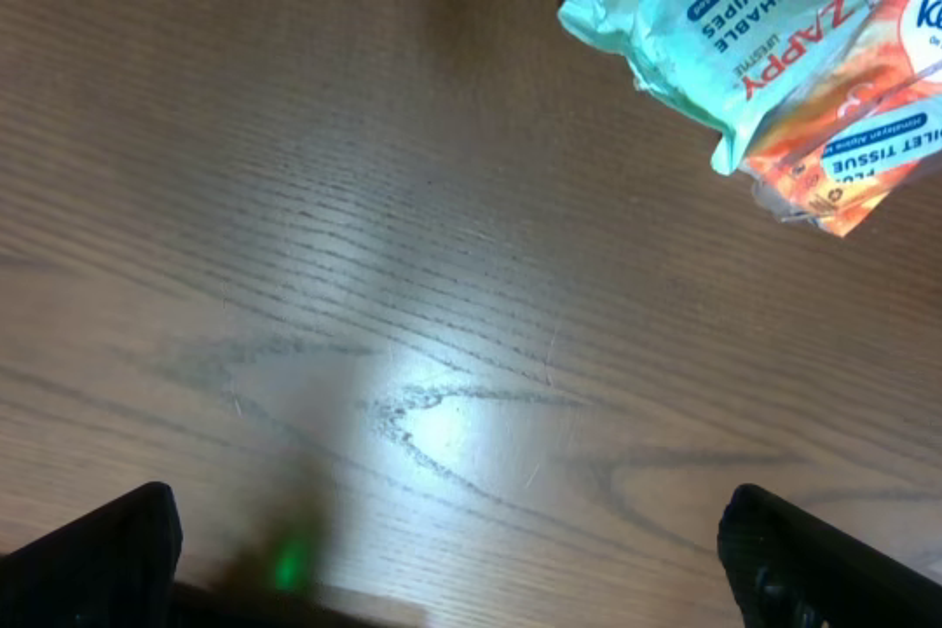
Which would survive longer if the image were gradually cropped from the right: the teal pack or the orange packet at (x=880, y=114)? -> the teal pack
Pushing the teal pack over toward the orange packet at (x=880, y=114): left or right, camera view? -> right
